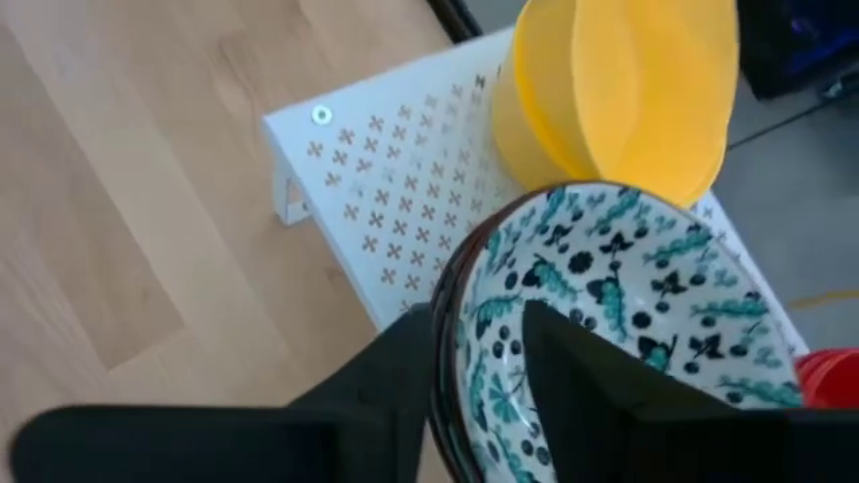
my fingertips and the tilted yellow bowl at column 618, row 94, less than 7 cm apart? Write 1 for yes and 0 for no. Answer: 0
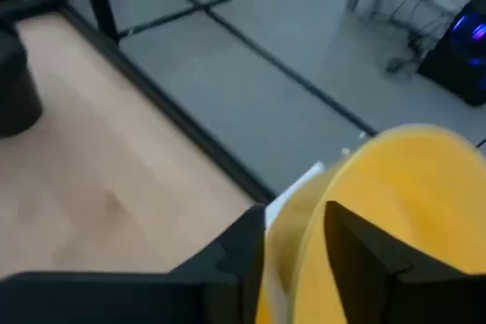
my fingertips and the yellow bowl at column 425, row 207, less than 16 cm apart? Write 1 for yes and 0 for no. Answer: 1
